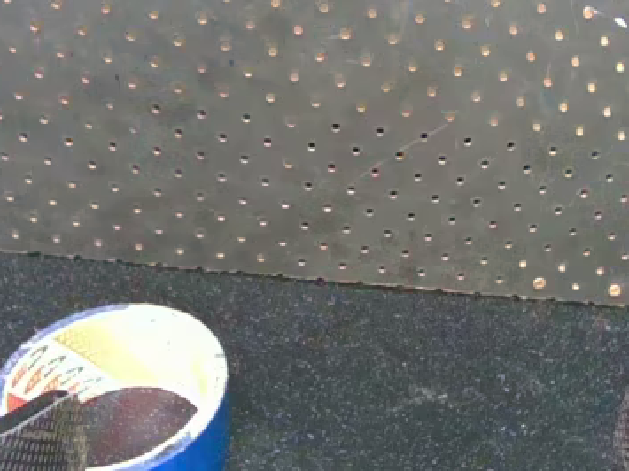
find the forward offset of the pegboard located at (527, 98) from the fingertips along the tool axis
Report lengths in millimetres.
250mm
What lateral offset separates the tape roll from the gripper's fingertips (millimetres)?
112mm to the left
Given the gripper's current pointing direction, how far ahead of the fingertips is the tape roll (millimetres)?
137mm
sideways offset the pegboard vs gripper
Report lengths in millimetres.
93mm to the right
